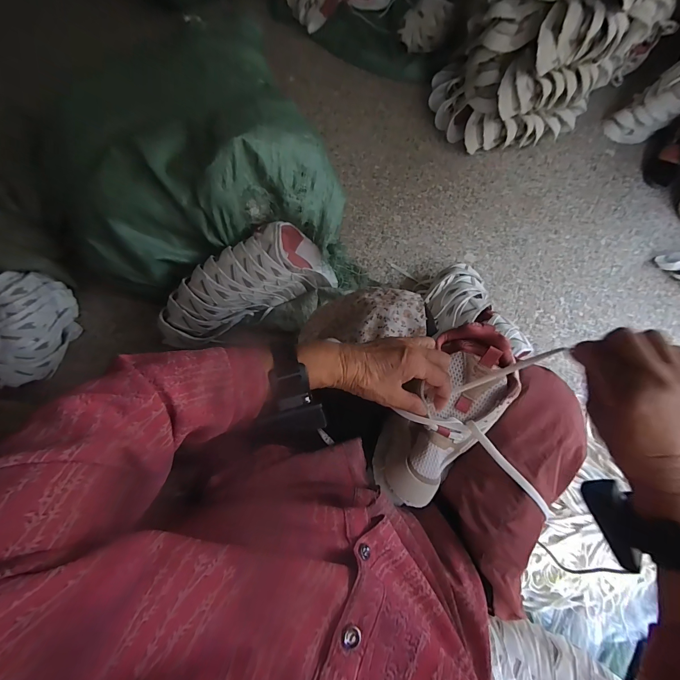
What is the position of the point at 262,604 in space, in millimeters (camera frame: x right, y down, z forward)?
(-51, 174, 215)

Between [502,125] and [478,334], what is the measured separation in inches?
38.58

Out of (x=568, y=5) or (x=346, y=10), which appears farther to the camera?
(x=346, y=10)

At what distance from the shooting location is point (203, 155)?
2.470 ft

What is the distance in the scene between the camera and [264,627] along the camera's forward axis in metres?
0.210

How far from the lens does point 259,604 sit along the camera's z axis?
0.215 meters

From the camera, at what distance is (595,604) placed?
2.226ft

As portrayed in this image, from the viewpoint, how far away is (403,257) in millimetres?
982

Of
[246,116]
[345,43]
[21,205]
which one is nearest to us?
[246,116]

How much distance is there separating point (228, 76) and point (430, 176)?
0.651m

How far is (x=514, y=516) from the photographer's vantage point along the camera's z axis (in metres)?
0.368

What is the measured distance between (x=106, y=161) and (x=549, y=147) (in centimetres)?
136.0

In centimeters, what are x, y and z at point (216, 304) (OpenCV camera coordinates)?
(-30.0, -8.5, 79.3)

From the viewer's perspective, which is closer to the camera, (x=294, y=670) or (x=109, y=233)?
(x=294, y=670)

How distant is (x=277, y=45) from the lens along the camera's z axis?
1.329 m

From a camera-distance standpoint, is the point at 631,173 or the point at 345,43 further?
the point at 345,43

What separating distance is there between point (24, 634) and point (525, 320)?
1037mm

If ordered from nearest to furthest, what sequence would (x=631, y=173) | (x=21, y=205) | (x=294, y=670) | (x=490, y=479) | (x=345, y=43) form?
1. (x=294, y=670)
2. (x=490, y=479)
3. (x=21, y=205)
4. (x=631, y=173)
5. (x=345, y=43)

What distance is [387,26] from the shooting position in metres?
1.313

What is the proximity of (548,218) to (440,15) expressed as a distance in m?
0.868

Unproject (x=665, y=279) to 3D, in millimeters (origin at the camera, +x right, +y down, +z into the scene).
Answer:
(960, -180, 965)

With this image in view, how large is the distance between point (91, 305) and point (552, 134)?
156.2cm

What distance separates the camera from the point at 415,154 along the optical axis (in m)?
1.120
